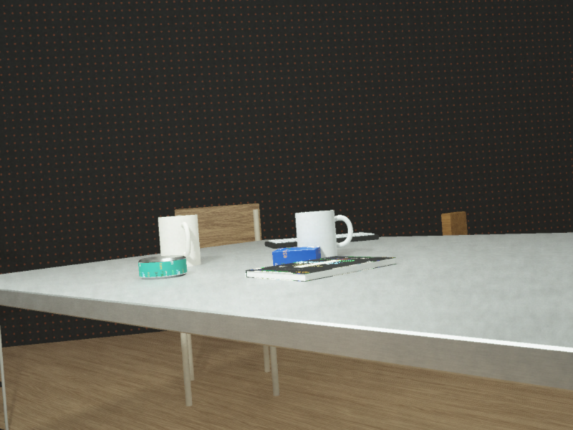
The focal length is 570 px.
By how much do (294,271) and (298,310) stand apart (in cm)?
25.5

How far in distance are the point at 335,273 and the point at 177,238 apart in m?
0.446

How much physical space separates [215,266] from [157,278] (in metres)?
0.174

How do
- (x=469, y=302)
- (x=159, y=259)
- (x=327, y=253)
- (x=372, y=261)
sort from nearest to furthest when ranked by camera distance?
(x=469, y=302) → (x=372, y=261) → (x=159, y=259) → (x=327, y=253)

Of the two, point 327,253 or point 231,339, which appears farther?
point 327,253

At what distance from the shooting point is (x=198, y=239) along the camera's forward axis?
48.31 inches

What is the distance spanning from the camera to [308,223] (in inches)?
45.07

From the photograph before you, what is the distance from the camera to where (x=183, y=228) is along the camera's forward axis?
47.07 inches

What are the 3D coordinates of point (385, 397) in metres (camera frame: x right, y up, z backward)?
(0.413, -0.759, -2.391)

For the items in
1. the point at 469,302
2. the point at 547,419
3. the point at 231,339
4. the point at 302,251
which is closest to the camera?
the point at 469,302

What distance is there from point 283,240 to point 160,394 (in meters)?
1.416

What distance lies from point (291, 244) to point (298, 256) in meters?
0.474

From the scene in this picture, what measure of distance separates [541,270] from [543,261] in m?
0.106

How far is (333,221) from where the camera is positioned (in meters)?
1.163

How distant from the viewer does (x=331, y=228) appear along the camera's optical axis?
45.46 inches

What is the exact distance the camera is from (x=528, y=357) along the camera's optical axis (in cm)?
40.3

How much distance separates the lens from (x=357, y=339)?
19.77 inches

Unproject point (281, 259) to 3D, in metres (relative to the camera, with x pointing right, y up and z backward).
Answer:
(-0.009, -0.083, -1.080)

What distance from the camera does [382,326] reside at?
0.494 metres

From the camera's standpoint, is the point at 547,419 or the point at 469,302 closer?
the point at 469,302

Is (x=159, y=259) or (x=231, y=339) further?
(x=159, y=259)

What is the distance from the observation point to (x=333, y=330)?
0.520m

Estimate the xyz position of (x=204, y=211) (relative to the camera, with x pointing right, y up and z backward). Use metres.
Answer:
(-0.408, 0.020, -2.855)
